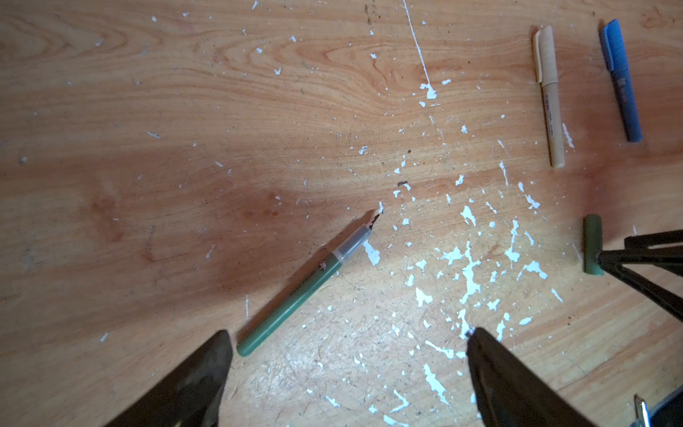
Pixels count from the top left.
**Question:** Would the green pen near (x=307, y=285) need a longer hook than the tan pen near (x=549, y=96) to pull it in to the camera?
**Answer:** no

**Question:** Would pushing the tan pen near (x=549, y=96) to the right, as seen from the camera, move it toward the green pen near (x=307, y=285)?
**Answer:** no

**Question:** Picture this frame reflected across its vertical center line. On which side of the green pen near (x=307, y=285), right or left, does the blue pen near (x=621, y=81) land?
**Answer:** left

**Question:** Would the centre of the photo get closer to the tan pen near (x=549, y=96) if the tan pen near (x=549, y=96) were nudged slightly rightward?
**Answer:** no

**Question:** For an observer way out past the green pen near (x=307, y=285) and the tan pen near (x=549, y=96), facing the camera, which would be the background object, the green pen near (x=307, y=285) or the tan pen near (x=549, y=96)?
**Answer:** the green pen

